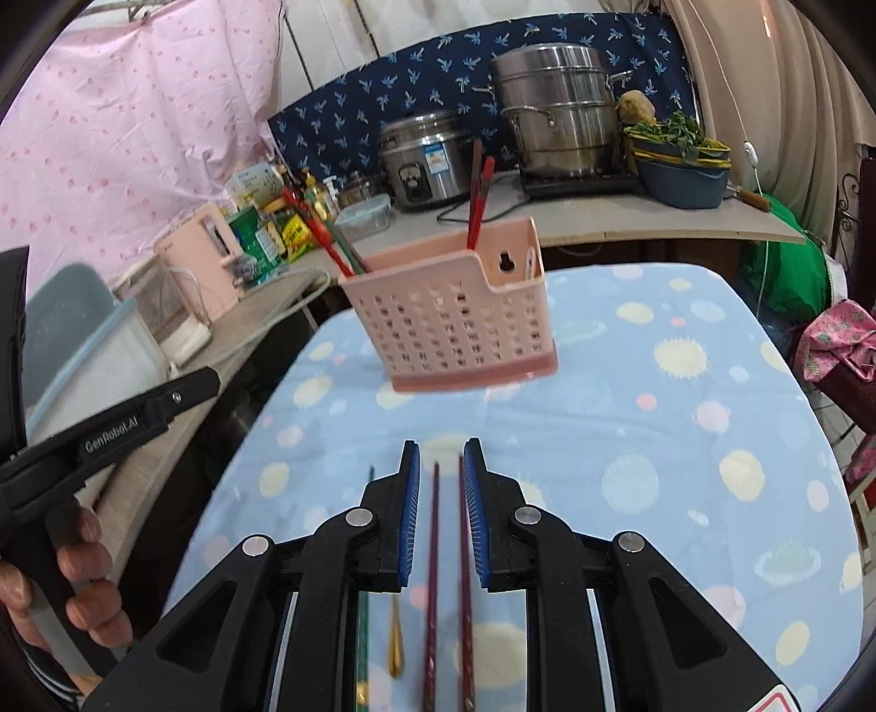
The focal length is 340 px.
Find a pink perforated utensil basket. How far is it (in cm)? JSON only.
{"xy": [451, 317], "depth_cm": 30.3}
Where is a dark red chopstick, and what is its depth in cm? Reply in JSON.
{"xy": [433, 537], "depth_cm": 24.3}
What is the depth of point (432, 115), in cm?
66.6
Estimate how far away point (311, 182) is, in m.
0.902
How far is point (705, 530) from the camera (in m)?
0.165
